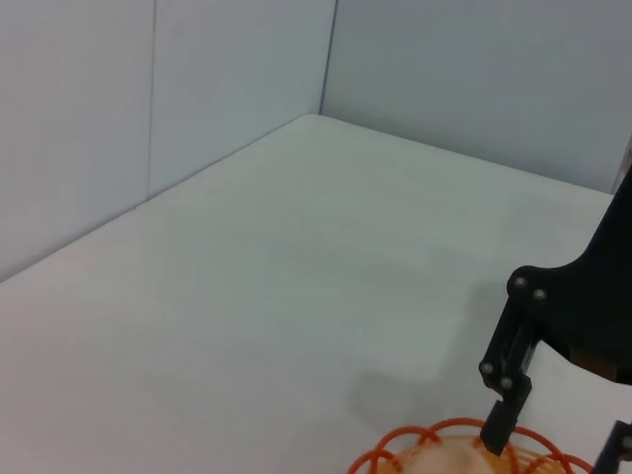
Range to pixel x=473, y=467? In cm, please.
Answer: 33.4 cm.
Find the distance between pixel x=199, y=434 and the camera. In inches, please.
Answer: 16.0 in.
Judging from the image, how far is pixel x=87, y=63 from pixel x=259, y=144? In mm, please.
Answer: 309 mm.
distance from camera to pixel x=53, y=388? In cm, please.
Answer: 42.1 cm.
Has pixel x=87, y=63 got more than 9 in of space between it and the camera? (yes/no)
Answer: Yes.
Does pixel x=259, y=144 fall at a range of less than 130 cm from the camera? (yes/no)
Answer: Yes.
